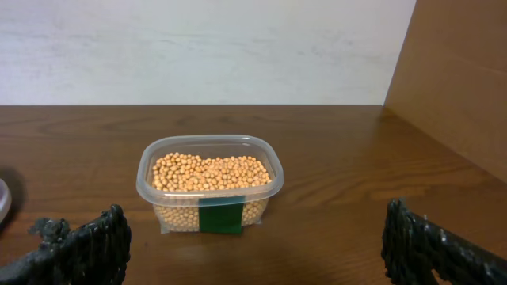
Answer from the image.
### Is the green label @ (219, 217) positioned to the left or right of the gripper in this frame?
Left.

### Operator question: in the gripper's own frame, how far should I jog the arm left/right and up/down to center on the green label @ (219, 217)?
Left 0.035 meters; down 0.116 meters.

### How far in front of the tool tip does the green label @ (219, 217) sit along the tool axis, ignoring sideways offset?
Approximately 0.142 meters.

